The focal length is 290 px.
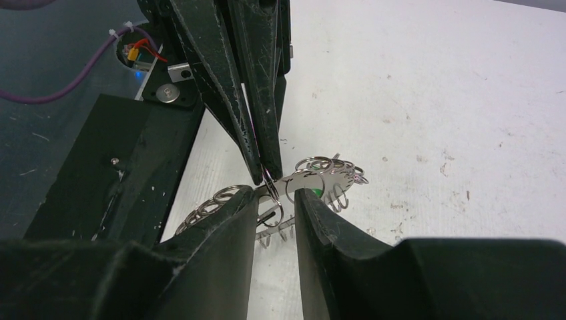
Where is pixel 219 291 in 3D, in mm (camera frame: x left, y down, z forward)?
(14, 31, 67)

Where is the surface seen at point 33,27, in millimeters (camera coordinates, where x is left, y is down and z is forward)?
(360, -193, 416)

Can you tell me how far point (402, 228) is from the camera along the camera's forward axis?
33.2 cm

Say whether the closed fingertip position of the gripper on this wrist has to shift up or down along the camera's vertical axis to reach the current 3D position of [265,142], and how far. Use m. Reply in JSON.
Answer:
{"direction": "up", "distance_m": 0.026}

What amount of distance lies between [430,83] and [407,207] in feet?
0.664

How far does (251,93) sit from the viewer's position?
13.2 cm

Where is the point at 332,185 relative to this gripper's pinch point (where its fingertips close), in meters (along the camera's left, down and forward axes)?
(-0.033, -0.004, 0.018)

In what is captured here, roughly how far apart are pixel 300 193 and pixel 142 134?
291 millimetres

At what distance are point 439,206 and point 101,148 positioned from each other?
1.351ft

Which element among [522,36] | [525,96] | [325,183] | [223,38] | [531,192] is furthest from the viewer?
[522,36]

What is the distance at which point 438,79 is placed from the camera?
1.417 feet

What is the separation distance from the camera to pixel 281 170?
140 mm

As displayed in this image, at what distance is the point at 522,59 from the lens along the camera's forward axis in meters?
0.462

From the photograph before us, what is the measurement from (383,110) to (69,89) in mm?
415

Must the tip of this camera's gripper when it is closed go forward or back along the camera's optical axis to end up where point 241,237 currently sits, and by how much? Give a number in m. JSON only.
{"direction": "back", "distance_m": 0.045}

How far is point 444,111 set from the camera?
0.408 meters

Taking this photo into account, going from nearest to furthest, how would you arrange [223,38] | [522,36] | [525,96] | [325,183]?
[223,38] → [325,183] → [525,96] → [522,36]

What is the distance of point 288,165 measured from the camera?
35.6cm

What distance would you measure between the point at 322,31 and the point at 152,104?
0.279 meters

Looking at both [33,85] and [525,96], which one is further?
[525,96]

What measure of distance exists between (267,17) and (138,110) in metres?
0.301

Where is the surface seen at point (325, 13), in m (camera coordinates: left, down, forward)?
(-0.073, -0.241, 0.476)

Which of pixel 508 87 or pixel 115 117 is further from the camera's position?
pixel 508 87

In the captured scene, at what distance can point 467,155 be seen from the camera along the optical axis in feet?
1.247

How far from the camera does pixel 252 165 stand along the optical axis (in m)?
0.137

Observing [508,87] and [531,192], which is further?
[508,87]

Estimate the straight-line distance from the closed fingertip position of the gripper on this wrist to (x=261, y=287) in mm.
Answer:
186
